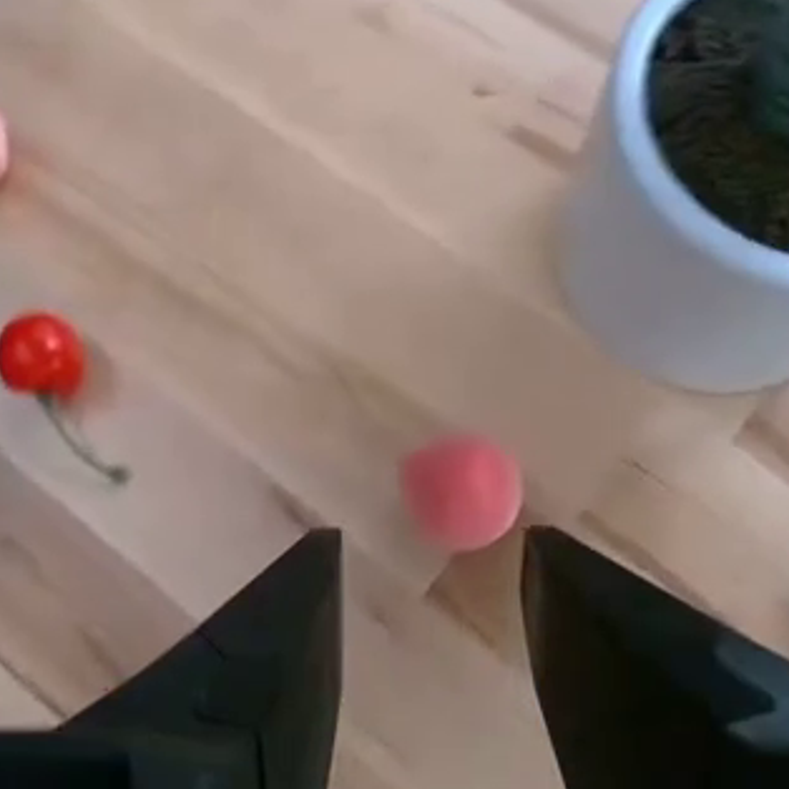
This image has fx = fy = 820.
Query: Scanning the photo from its left edge to its right, does the centre come before or after the stemmed cherry at pixel (x=38, y=358)?
Result: After.
Query: In a mirror-image copy of this picture, where would the pink ball be relative to the stemmed cherry at pixel (x=38, y=358): left or right?
Result: Left.
